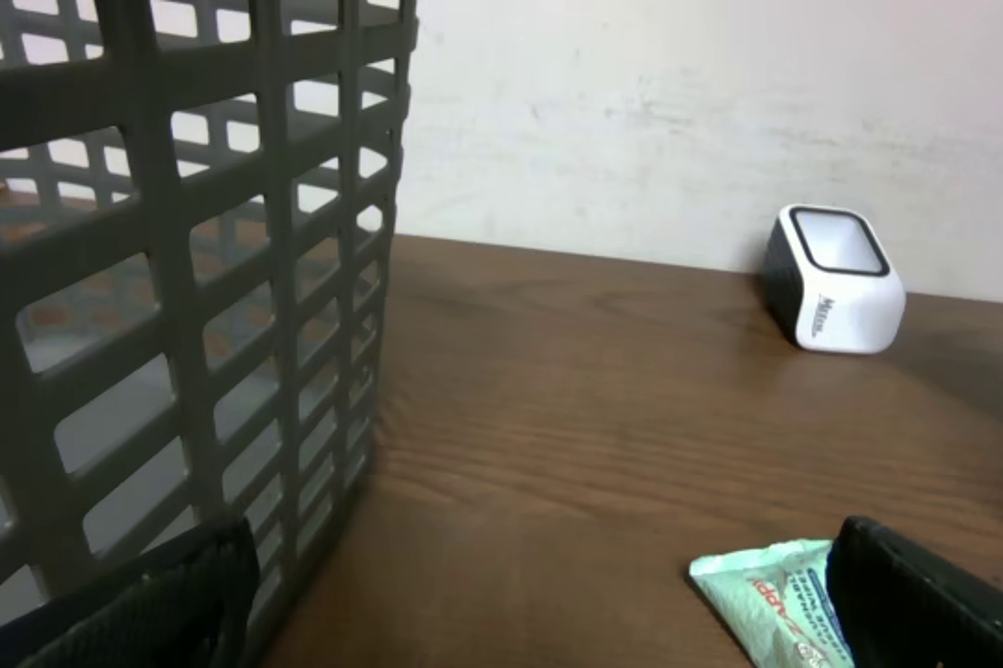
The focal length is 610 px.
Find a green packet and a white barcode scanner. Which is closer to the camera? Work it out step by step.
Green packet: at (764, 587), depth ≈ 26.9 cm
White barcode scanner: at (834, 290), depth ≈ 46.8 cm
Compare the depths: 26.9 < 46.8
Answer: green packet
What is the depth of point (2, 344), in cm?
9.0
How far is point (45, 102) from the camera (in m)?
0.087
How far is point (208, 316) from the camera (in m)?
0.136
